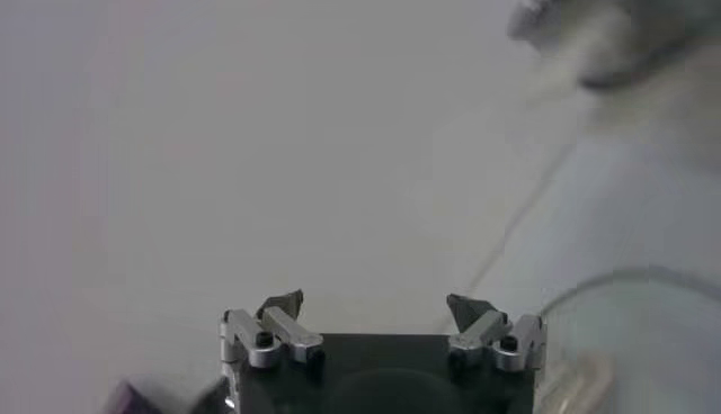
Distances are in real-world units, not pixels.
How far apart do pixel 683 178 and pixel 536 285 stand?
196mm

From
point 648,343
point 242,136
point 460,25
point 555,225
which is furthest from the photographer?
point 242,136

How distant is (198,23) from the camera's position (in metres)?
0.584

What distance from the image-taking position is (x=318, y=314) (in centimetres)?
67.0

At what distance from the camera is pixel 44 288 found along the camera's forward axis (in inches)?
26.47

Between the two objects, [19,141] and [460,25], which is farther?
[19,141]

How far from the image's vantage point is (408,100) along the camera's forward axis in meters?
0.597

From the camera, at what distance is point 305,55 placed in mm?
590

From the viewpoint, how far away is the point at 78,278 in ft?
2.194

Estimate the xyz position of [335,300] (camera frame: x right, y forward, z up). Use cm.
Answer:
(-4.8, 66.4, -16.5)

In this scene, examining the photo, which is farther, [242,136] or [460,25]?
[242,136]

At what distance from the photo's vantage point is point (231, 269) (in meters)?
0.666

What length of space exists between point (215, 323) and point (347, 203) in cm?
33.7

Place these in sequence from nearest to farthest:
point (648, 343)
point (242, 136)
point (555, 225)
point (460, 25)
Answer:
point (648, 343) → point (555, 225) → point (460, 25) → point (242, 136)

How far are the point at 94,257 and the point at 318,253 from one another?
1.330 ft

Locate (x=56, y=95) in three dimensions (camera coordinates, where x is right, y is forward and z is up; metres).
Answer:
(-0.505, 0.606, 0.188)

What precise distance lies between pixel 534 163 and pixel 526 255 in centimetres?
16.7

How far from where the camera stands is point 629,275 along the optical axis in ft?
1.087

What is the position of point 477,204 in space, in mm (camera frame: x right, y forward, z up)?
(191, 617, 8)

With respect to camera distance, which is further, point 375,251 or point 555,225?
point 375,251

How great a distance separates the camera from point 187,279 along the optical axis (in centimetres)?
67.3

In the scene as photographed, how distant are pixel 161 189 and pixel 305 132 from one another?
0.891 feet

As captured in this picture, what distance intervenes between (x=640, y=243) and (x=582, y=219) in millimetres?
101
